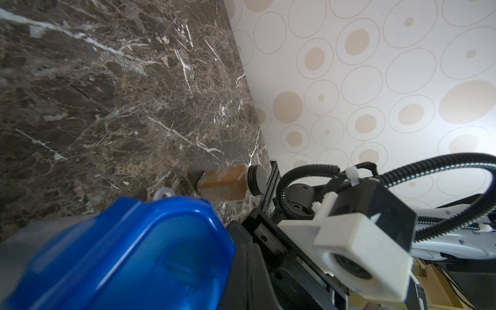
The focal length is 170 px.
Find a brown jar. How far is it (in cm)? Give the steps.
Location: (224, 184)
Endpoints: (229, 166), (234, 200)
Span in pixels = √((234 − 229)² + (200 − 166)²) = 34 px
Real span ≈ 5.1 cm
Depth = focal length × real span ÷ span in pixels = 170 × 5.1 ÷ 34 = 25.5 cm
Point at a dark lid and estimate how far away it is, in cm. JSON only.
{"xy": [257, 177], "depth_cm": 24.9}
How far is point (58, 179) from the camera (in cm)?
14.4
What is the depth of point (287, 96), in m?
0.599
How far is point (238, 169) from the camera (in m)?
0.267
